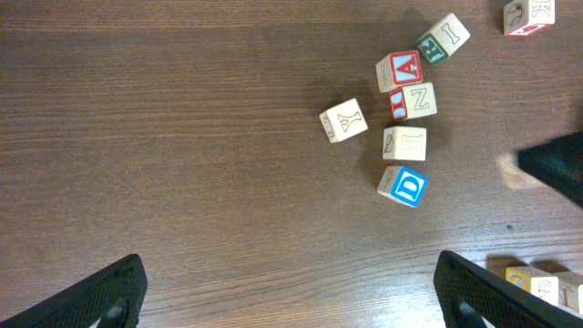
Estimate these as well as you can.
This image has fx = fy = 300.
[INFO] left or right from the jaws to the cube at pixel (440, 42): right
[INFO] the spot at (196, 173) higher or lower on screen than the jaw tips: higher
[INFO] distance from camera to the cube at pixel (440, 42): 27.7 cm
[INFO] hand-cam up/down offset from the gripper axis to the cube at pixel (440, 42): up by 5.4 cm
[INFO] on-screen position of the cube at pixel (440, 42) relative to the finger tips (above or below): above
